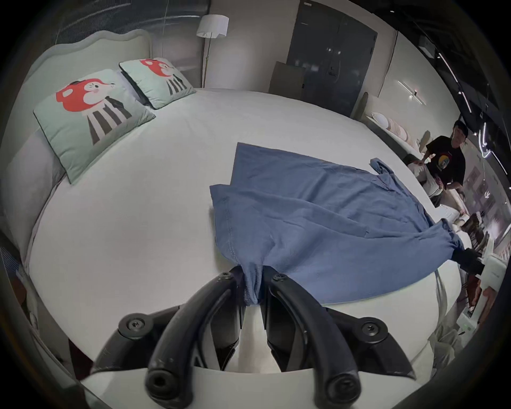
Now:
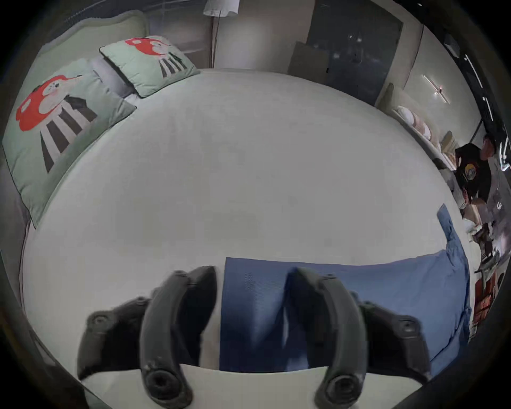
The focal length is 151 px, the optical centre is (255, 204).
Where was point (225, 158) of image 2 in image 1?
[222, 140]
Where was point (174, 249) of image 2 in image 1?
[200, 168]
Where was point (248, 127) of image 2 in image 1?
[234, 128]
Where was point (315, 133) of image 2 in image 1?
[273, 130]
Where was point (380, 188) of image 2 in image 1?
[312, 154]
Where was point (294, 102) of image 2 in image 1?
[265, 114]
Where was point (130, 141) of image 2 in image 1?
[162, 133]
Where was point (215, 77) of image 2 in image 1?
[208, 96]
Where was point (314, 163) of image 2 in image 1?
[268, 143]
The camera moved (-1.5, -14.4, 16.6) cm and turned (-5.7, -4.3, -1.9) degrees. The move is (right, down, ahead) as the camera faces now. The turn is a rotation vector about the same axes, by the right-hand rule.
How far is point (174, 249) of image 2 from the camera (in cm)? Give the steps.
Same point in image 1: (200, 168)
Lens distortion: too large to triangulate
Depth ≈ 11.9 cm
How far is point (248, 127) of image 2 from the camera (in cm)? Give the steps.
Same point in image 1: (234, 128)
Lens distortion: too large to triangulate
Depth ≈ 23.8 cm
